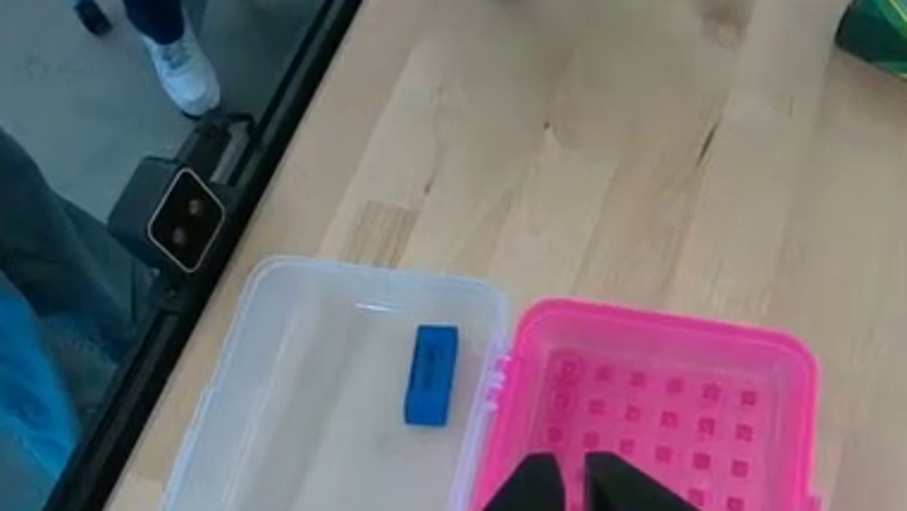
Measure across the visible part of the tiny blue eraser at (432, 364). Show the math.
True size ≈ 5.1 cm
Opposite edges: (423, 426), (439, 325)
Apparent size = √((439 - 423)² + (426 - 325)²) = 102 px
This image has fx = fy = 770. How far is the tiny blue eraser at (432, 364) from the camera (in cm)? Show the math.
Distance from the camera = focal length · true size / apparent size = 770 · 5.1 / 102 = 38.5 cm
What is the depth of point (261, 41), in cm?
152.4
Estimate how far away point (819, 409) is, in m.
0.36
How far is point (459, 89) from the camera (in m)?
0.45
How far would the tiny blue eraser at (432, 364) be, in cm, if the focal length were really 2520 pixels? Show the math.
Distance from the camera = focal length · true size / apparent size = 2520 · 5.1 / 102 = 126.0 cm
